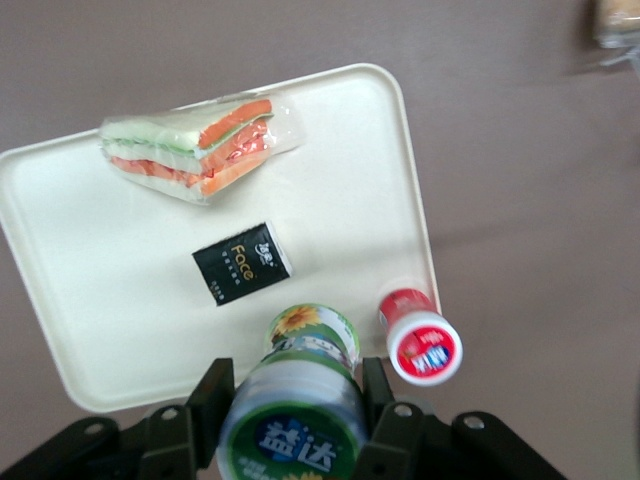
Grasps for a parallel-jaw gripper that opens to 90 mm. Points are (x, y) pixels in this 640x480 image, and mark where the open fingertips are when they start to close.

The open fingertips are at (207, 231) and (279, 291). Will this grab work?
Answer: Yes

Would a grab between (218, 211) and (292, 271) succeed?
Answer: No

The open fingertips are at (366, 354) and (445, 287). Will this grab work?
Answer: Yes

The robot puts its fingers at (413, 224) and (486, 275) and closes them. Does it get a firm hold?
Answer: No

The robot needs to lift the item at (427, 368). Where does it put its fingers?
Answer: [[393, 374], [448, 298]]

